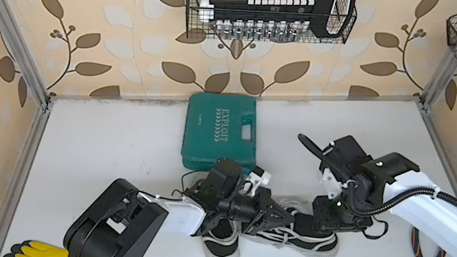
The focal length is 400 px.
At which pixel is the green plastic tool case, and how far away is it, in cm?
(219, 127), 109.2 cm
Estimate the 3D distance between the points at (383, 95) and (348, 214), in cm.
66.9
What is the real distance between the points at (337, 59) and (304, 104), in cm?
16.0
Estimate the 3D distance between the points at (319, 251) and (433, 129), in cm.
62.5
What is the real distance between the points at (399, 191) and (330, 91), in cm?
72.3
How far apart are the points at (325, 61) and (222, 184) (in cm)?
58.5
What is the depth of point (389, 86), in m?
1.233
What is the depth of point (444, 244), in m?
0.523
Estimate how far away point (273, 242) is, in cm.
90.8
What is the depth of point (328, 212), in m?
0.766
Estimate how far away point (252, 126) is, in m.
1.133
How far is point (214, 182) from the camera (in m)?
0.780
